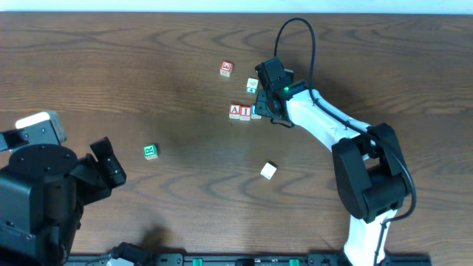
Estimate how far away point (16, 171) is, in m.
0.292
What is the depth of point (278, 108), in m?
0.674
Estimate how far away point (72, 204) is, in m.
0.337
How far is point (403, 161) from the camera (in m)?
0.499
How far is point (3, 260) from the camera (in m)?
0.292
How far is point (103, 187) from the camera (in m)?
0.437
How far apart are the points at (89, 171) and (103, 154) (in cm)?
3.1
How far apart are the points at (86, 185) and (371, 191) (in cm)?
39.6
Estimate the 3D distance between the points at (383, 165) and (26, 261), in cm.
47.9
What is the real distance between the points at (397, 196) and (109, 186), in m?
0.413
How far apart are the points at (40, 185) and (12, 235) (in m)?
0.055
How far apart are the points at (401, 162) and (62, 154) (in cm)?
44.8
